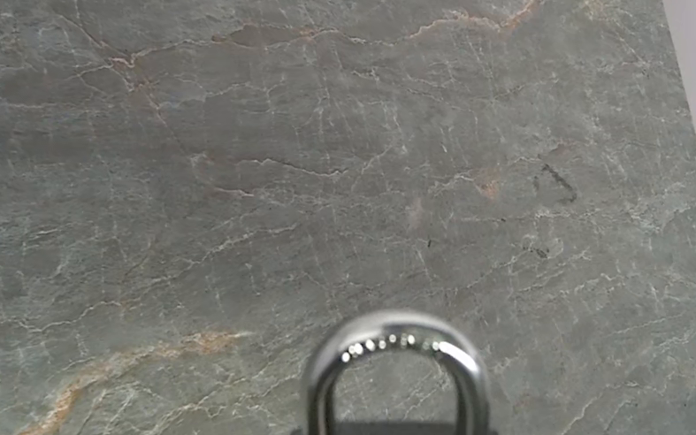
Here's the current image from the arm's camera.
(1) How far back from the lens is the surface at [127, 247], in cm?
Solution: 34.0cm
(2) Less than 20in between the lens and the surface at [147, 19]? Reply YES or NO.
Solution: YES
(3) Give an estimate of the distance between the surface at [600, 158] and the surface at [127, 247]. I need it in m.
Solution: 0.417m
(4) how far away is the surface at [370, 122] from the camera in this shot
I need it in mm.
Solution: 433mm
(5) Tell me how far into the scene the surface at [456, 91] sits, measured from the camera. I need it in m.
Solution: 0.480m
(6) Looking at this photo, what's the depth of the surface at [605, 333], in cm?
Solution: 48.7cm
